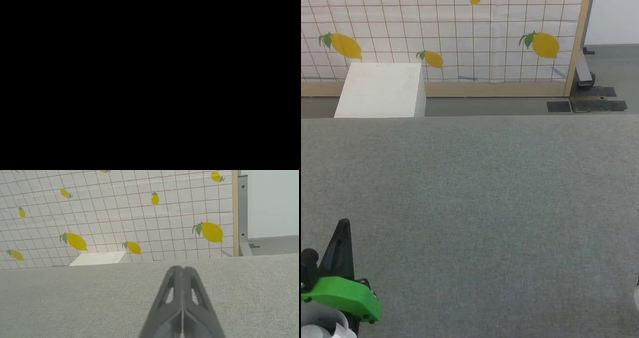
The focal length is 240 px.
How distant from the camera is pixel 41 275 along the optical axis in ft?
1.584

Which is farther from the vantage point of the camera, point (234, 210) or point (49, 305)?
point (234, 210)

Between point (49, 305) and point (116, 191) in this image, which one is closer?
point (49, 305)

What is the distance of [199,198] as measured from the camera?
83.0cm

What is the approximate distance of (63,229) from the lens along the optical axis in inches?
40.91

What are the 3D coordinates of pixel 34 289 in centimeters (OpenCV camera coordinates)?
(-19.9, 6.2, 43.5)

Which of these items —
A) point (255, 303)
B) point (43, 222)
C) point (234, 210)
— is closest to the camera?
point (255, 303)

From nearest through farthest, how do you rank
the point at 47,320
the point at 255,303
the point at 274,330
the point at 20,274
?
the point at 274,330 < the point at 255,303 < the point at 47,320 < the point at 20,274

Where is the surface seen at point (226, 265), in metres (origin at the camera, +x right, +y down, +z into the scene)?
(0.131, 0.019, 0.391)

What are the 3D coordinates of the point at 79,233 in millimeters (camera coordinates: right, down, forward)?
(-291, -87, 1032)

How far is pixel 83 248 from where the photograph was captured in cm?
106.3

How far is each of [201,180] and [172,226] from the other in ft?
0.672

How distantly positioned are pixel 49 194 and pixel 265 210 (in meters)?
0.889

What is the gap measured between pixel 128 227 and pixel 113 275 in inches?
21.67

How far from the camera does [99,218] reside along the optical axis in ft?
3.187

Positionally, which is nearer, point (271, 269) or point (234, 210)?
point (271, 269)

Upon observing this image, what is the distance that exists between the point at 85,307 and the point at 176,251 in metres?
0.641

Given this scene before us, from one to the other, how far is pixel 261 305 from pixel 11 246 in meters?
1.171

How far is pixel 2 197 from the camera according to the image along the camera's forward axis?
1034 mm

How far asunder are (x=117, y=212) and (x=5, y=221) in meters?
0.529

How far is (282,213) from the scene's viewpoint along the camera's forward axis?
0.949 metres

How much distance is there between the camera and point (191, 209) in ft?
2.805

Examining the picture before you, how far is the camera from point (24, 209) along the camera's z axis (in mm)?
1036
